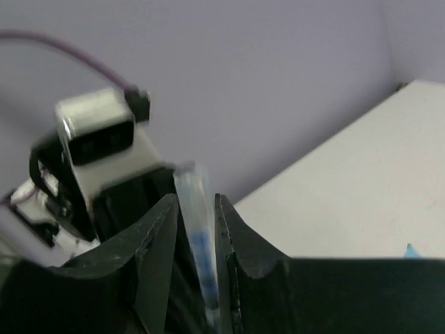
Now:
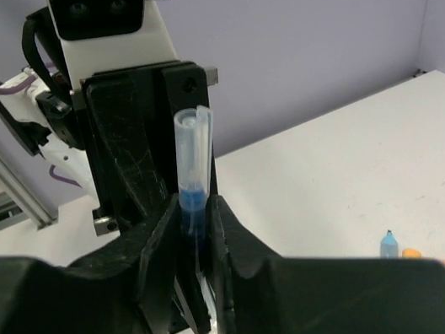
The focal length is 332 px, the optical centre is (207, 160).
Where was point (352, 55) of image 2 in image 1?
[330, 85]
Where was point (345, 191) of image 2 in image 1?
[355, 214]
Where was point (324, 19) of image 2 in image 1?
[293, 61]
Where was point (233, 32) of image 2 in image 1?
[211, 92]
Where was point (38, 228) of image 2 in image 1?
hidden
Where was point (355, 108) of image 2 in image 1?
[347, 133]
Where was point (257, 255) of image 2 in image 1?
on the gripper
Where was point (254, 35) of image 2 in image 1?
[232, 89]
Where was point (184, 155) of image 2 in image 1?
moved
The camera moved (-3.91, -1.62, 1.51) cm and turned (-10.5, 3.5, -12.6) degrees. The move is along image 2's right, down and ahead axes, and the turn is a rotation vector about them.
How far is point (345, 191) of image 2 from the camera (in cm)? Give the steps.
Match in image 1: (355, 214)
Lens distortion: small
Without the rotation = (355, 214) rotated by (10.5, -3.5, 12.6) degrees = (321, 180)
Disparity in x = 321 - 345 = -24 px
Pixels from centre = 321 - 207 = 114 px
Depth = (focal length * move right - pixels from centre * move ahead) / disparity = (332 * (-3.91) - 114 * 1.51) / (-24) = (-1298.12 - 172.14) / (-24) = -1470.26 / (-24) = 61.3 cm
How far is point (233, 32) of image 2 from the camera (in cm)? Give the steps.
Match in image 1: (211, 92)
Lens distortion: small
Without the rotation = (211, 92) rotated by (10.5, -3.5, 12.6) degrees = (213, 26)
Disparity in x = 213 - 233 = -20 px
Pixels from centre = 213 - 207 = 6 px
Depth = (focal length * move right - pixels from centre * move ahead) / disparity = (332 * (-3.91) - 6 * 1.51) / (-20) = (-1298.12 - 9.06) / (-20) = -1307.18 / (-20) = 65.4 cm
